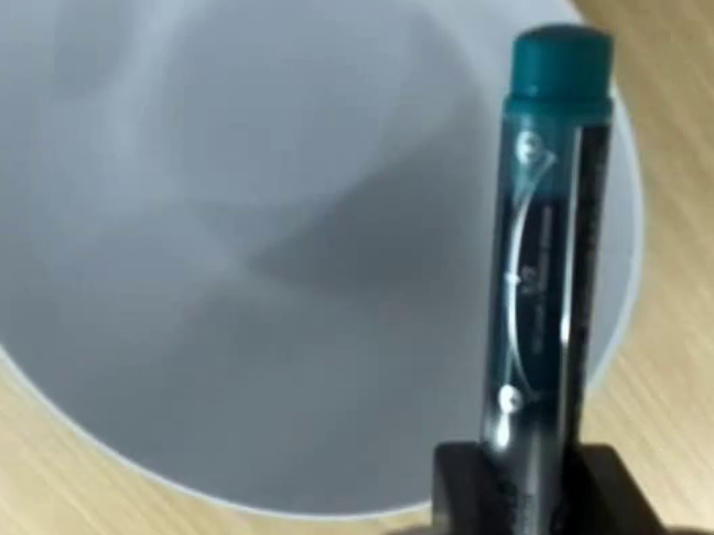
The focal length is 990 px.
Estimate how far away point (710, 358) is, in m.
0.301
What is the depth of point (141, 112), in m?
0.269
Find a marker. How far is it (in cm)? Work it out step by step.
Position in the image: (546, 264)
Edges: (489, 320), (588, 327)
Span in the image = √((588 - 489)² + (327 - 320)²) = 99 px
Real span ≈ 1.4 cm
Distance = focal length × real span / span in the image = 990 × 1.4 / 99 = 14.0 cm
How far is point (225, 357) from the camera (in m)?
0.300
